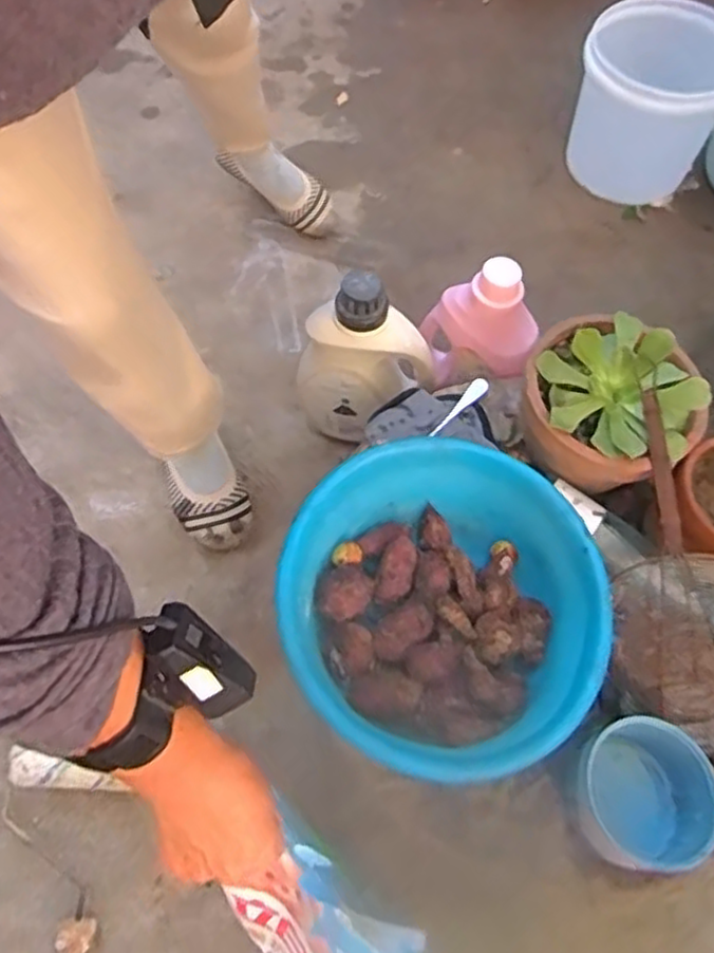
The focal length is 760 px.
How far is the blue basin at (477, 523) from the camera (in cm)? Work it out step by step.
Edges: (443, 437), (443, 785)
True size ≈ 32.5 cm
Size in the image = 785 - 437 = 348 px
Distance from the camera = focal length · true size / size in the image = 760 · 32.5 / 348 = 71.0 cm
